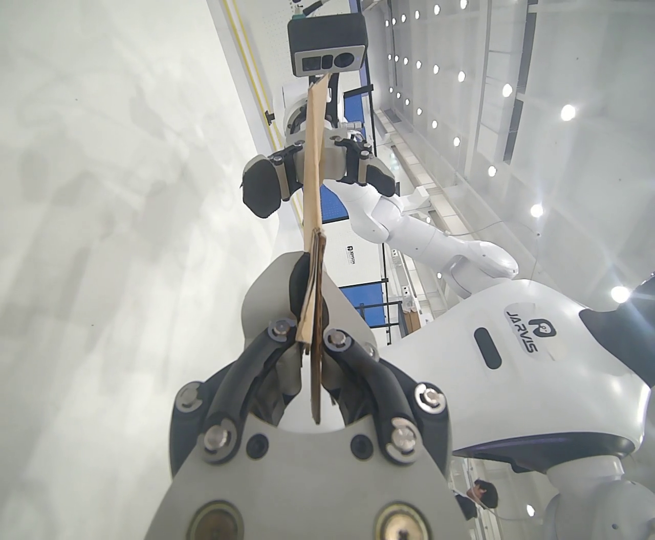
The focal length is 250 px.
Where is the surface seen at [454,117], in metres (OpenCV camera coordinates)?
(2.943, -3.259, 4.888)

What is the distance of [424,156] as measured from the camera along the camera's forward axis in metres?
5.997

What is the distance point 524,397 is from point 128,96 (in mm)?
607

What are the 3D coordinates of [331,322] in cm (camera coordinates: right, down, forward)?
(0.8, 1.9, 9.8)

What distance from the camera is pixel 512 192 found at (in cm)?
403.5

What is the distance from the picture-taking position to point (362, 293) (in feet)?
12.835

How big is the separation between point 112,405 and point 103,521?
86mm

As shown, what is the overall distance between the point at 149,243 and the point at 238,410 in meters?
0.262

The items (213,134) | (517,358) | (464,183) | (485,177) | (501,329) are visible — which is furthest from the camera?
(464,183)

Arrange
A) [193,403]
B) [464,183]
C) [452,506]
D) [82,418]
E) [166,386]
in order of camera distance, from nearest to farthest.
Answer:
[452,506]
[193,403]
[82,418]
[166,386]
[464,183]

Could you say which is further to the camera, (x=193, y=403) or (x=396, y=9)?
(x=396, y=9)

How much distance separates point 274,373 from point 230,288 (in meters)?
0.360

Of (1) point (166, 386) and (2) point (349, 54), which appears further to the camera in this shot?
(1) point (166, 386)

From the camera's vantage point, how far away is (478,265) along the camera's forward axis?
1.747 ft

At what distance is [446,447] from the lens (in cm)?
6.0

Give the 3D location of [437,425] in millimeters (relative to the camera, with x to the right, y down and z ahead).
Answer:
(34, 41, 65)

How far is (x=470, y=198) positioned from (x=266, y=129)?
4441mm

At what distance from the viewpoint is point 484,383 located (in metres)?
0.351

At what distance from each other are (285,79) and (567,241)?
4.284 m

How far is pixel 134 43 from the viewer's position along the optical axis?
0.256 m

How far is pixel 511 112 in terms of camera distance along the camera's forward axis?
366.1 cm

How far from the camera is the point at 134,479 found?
0.197 metres

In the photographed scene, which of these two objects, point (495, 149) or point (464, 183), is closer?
point (495, 149)
